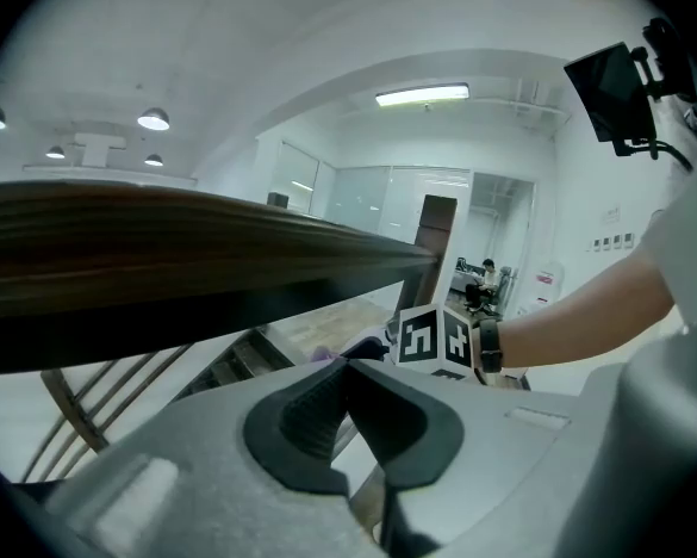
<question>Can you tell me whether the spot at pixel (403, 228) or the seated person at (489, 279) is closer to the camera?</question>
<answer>spot at pixel (403, 228)</answer>
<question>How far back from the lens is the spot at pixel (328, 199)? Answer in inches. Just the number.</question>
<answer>133.3</answer>
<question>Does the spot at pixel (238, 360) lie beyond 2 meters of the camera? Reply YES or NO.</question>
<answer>NO</answer>
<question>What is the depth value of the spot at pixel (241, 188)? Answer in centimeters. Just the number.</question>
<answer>225.1</answer>
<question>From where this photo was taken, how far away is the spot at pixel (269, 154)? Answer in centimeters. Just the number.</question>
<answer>211.0</answer>
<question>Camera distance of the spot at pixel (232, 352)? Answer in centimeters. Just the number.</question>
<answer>139.2</answer>
